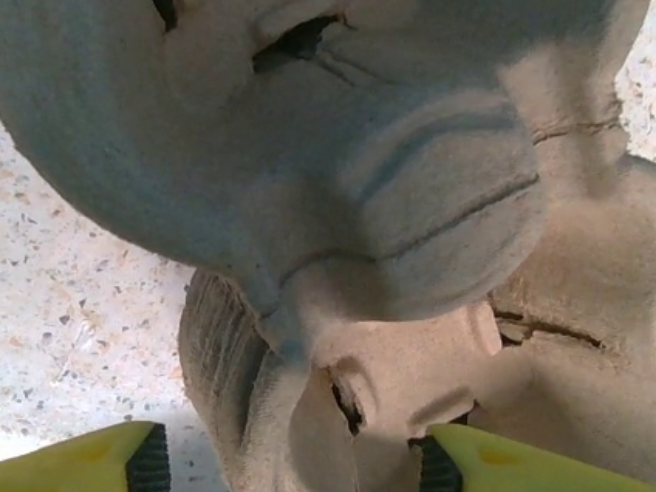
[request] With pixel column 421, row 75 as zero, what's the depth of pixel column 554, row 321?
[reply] 51 millimetres
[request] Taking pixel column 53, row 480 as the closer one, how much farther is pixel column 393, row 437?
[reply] 91 millimetres
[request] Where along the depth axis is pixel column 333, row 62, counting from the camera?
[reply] 111 millimetres
